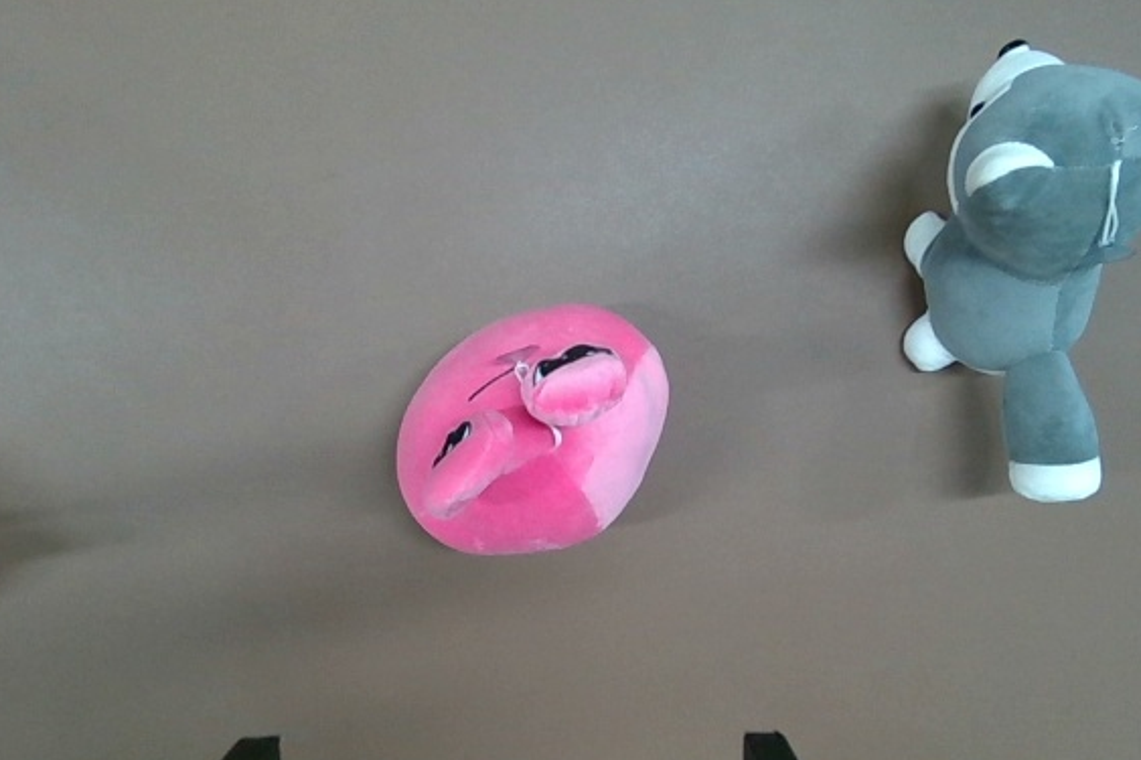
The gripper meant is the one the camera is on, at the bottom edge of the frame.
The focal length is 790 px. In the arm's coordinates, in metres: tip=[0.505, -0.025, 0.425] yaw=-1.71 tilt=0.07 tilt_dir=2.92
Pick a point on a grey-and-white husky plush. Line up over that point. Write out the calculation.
Grey-and-white husky plush: at (1038, 197)
Spot straight below the gripper: (545, 471)
Error right in the picture: about 0.262 m
Error up in the picture: about 0.146 m
Picture right, in the arm's axes = (cos(yaw), sin(yaw)) = (cos(-1.71), sin(-1.71)) = (-0.139, -0.990)
Picture up, in the arm's axes = (-sin(yaw), cos(yaw)) = (0.990, -0.139)
Move = error right * picture right + error up * picture up = 0.262 * (-0.139, -0.990) + 0.146 * (0.990, -0.139) = (0.108, -0.280) m
Target = tip + move = (0.505, -0.025) + (0.108, -0.280) = (0.613, -0.305) m
Length of the move = sqrt(0.108^2 + (-0.280)^2) = 0.300 m
Already lined up (within 0.02 m)? 0.300 >= 0.02, so no
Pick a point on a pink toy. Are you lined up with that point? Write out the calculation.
Pink toy: at (531, 434)
Spot straight below the gripper: (545, 471)
Error right in the picture: about -0.007 m
Error up in the picture: about 0.023 m
Picture right, in the arm's axes = (cos(yaw), sin(yaw)) = (cos(-1.71), sin(-1.71)) = (-0.139, -0.990)
Picture up, in the arm's axes = (-sin(yaw), cos(yaw)) = (0.990, -0.139)
Move = error right * picture right + error up * picture up = -0.007 * (-0.139, -0.990) + 0.023 * (0.990, -0.139) = (0.024, 0.004) m
Target = tip + move = (0.505, -0.025) + (0.024, 0.004) = (0.529, -0.021) m
Length of the move = sqrt(0.024^2 + 0.004^2) = 0.024 m
Lined up (within 0.02 m)? 0.024 >= 0.02, so no
